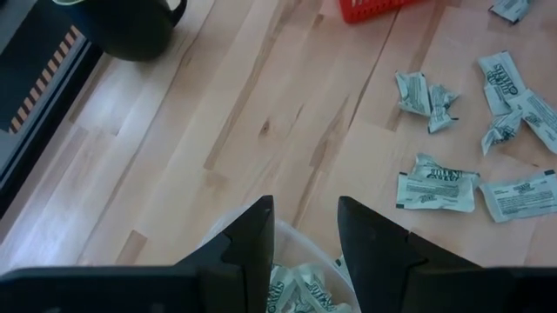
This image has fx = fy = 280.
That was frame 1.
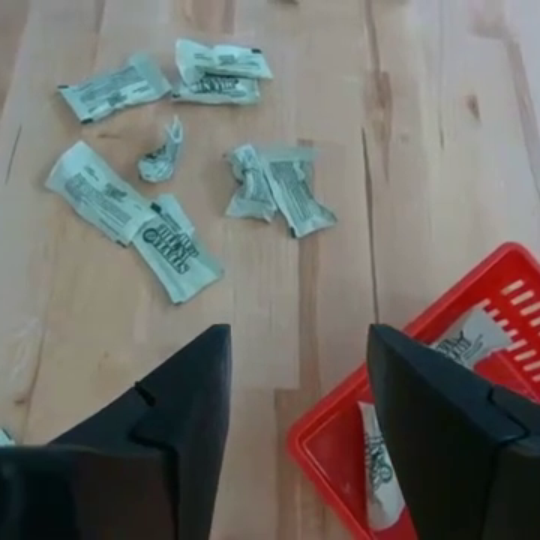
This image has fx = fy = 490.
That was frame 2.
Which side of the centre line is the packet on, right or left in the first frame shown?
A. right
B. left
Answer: A
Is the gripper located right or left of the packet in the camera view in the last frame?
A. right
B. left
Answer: A
